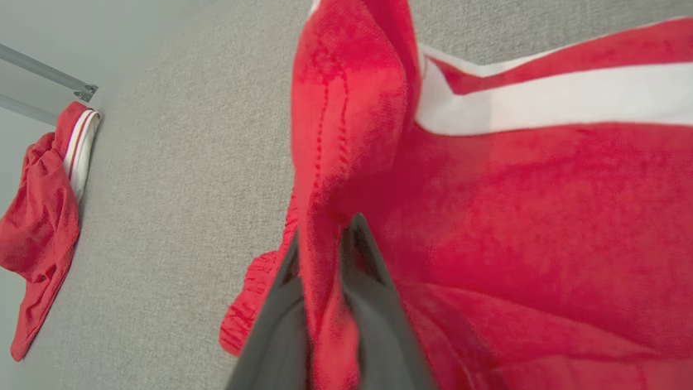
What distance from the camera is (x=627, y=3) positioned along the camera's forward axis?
14.9cm

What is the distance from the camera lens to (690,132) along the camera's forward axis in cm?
11.8

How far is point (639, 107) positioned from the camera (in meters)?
0.127

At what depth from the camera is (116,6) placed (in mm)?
737

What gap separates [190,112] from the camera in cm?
32.7

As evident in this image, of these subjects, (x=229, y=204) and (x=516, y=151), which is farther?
(x=229, y=204)

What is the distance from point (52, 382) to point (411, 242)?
0.432 meters

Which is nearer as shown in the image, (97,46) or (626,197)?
(626,197)

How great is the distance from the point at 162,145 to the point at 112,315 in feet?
0.485

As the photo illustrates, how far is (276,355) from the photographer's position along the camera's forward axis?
0.216 feet

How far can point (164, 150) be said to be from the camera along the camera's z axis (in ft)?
1.101

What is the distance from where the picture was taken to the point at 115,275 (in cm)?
33.5

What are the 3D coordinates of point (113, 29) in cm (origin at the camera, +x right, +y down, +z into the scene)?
(-48.0, -34.4, 80.1)

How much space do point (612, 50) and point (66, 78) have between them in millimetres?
1176

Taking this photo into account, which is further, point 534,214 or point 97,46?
point 97,46

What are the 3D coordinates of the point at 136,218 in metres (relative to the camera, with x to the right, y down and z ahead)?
(-0.179, 0.020, 0.336)

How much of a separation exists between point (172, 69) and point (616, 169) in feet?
1.234

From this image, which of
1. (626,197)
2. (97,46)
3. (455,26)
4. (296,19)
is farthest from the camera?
(97,46)

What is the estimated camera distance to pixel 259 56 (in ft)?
0.943

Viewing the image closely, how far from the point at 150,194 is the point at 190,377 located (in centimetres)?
15.8

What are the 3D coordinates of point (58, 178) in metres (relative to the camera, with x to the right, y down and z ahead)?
(-0.314, -0.018, 0.420)

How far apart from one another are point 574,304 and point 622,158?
46 millimetres

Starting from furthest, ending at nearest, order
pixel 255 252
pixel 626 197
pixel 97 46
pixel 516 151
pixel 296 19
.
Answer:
pixel 97 46 > pixel 296 19 > pixel 255 252 > pixel 516 151 > pixel 626 197
